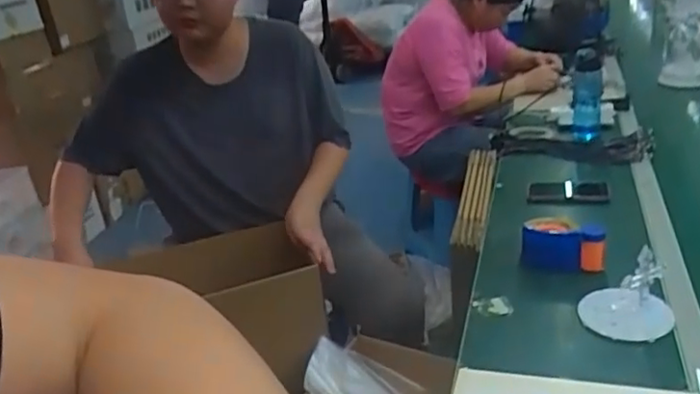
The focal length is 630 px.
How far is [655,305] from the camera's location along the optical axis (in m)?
0.949

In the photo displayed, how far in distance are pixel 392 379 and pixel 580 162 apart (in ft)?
2.309

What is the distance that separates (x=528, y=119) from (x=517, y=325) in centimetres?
98.6

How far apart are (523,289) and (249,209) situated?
671 mm

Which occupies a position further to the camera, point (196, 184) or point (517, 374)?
point (196, 184)

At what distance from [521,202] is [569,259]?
0.279 meters

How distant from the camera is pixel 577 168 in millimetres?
1546

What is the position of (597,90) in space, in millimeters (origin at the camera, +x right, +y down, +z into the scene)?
(660, -285, 1686)

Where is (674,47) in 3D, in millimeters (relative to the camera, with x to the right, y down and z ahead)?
(1083, -498, 2113)

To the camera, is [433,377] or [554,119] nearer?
[433,377]

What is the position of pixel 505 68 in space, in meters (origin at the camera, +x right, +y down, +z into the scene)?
(0.568, -0.466, 2.300)

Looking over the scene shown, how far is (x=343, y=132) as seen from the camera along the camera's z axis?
4.744 ft

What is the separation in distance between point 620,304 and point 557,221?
0.237 m

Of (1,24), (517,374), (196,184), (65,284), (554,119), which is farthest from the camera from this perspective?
(1,24)

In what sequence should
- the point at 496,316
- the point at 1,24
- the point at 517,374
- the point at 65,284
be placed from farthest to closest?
the point at 1,24 > the point at 496,316 > the point at 517,374 > the point at 65,284

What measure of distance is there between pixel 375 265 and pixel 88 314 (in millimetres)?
1336

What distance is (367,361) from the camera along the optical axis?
52.94 inches

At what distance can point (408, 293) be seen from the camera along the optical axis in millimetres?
1605

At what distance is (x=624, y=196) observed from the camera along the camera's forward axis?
129.4 cm

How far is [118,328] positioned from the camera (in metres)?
0.243

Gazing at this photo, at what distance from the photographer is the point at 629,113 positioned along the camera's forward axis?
1.923 meters

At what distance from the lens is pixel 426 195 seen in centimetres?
232.4
